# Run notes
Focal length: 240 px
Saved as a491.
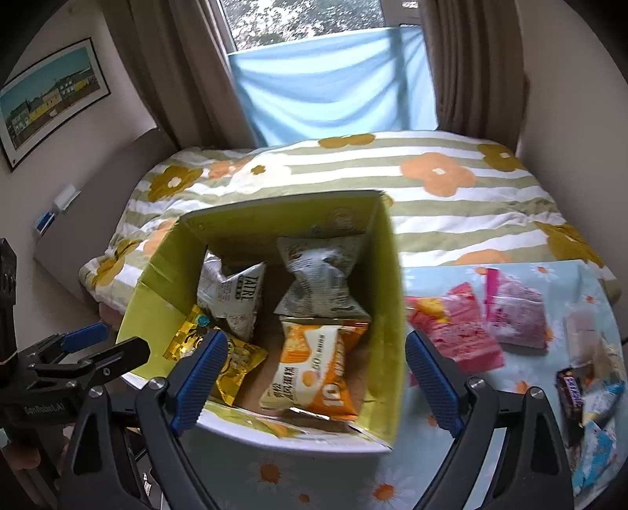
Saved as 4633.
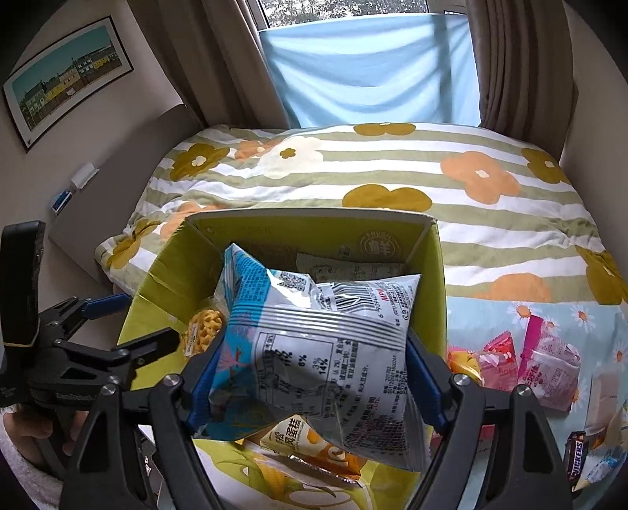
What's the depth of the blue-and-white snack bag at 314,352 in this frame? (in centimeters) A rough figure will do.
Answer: Approximately 8 centimetres
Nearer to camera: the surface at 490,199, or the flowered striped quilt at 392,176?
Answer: The surface at 490,199
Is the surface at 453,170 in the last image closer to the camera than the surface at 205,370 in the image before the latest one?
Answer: No
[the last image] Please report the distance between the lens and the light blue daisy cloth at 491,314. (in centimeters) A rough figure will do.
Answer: Approximately 21 centimetres
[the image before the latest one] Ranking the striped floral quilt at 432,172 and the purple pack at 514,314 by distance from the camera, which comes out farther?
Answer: The striped floral quilt
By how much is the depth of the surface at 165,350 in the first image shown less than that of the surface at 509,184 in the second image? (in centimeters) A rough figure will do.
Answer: 23 centimetres
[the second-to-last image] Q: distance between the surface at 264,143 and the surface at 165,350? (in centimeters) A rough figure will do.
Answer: Approximately 122 centimetres
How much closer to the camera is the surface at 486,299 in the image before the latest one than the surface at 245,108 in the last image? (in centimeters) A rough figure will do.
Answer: 78 centimetres
